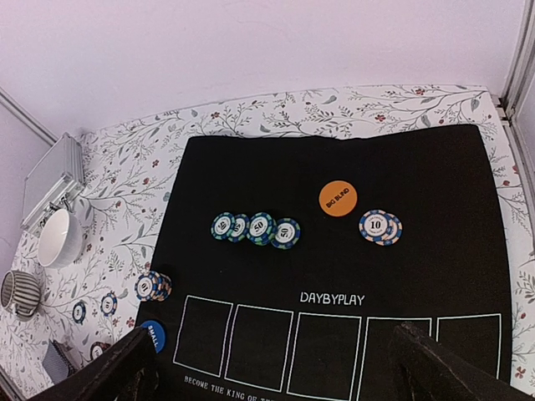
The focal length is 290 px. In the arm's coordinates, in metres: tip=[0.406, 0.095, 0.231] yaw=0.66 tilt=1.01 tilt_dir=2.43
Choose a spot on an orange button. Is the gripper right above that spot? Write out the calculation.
Orange button: at (338, 199)
Where the gripper would land: (335, 346)
Error right in the picture ≈ 0.022 m
Error up in the picture ≈ 0.175 m
Picture right, in the arm's axes = (cos(yaw), sin(yaw)) = (cos(0.66), sin(0.66)) = (0.790, 0.613)
Picture up, in the arm's axes = (-sin(yaw), cos(yaw)) = (-0.613, 0.790)
Move = error right · picture right + error up · picture up = 0.022 · (0.790, 0.613) + 0.175 · (-0.613, 0.790) = (-0.090, 0.152) m
New position = tip + move = (0.406, 0.095) + (-0.090, 0.152) = (0.316, 0.247) m
Length of the move = √((-0.090)² + 0.152²) = 0.177 m
Lined up (within 0.02 m)? 0.177 ≥ 0.02, so no
